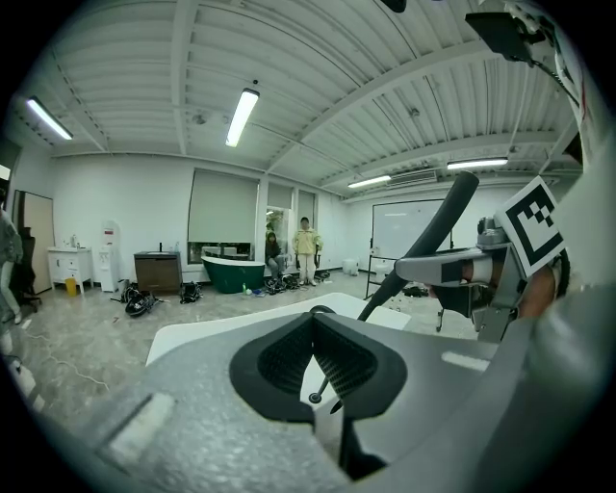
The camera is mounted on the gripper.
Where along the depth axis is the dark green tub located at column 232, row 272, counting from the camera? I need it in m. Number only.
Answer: 2.31
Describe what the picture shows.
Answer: A fisheye view from behind a gripper with dark ribbed fingers shows a white room with a green bathtub, cabinets, a whiteboard and people in the background.
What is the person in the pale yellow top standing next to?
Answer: They are standing next to another person with long dark hair.
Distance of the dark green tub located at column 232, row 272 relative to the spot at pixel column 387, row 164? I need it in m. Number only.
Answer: 3.57
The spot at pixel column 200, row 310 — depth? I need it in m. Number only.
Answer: 1.62
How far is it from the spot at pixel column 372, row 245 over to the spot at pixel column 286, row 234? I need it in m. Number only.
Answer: 2.34
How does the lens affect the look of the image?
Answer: Wide fisheye view with dark corners
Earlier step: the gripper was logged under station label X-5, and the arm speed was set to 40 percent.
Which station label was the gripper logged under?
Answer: The gripper was logged under station label X-5.
